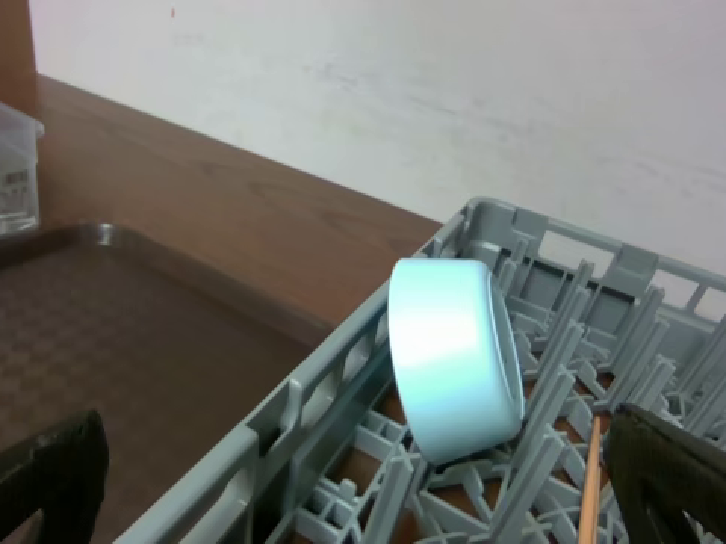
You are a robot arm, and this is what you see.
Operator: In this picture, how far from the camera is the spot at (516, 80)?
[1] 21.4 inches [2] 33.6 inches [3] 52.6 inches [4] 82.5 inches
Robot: [1] 21.4 inches
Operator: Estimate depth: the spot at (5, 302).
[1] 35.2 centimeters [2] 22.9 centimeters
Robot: [1] 35.2 centimeters
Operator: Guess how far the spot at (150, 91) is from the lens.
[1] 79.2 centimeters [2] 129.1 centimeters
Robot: [1] 79.2 centimeters
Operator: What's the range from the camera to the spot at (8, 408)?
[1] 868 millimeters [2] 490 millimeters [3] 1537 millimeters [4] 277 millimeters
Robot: [4] 277 millimeters
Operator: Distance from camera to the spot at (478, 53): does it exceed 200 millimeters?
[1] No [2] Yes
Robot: [2] Yes
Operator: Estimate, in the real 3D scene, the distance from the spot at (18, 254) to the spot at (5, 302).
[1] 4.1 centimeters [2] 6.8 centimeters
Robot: [2] 6.8 centimeters
